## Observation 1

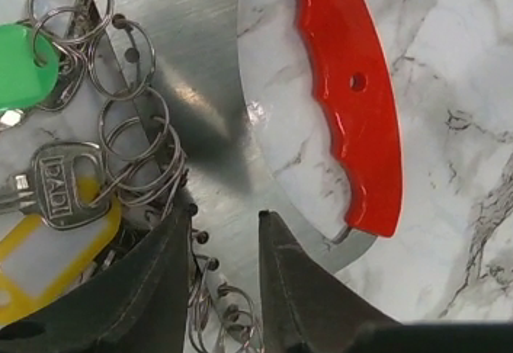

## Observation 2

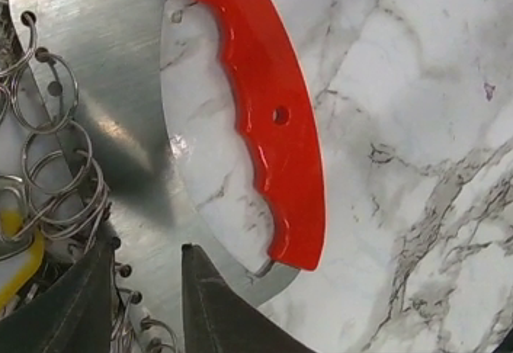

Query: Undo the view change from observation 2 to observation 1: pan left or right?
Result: right
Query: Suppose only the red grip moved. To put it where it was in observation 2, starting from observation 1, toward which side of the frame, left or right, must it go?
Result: left
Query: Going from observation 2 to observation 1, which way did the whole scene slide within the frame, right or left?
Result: right
